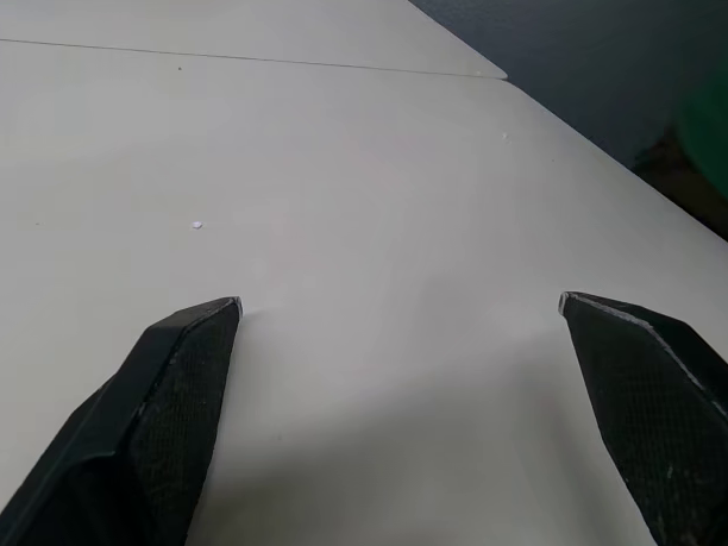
- measured depth of the spot at pixel 665,358: 6.9 cm
- the spot at pixel 33,230 depth (from camera): 10.8 cm
- camera range to the spot at pixel 518,462: 10.1 cm
- depth reading for the spot at pixel 234,459: 8.5 cm
- extra depth of the spot at pixel 251,76 over the spot at pixel 262,278: 8.3 cm
- measured depth of the spot at pixel 415,474: 9.4 cm
- distance the spot at pixel 518,462 to the spot at pixel 665,358: 4.4 cm
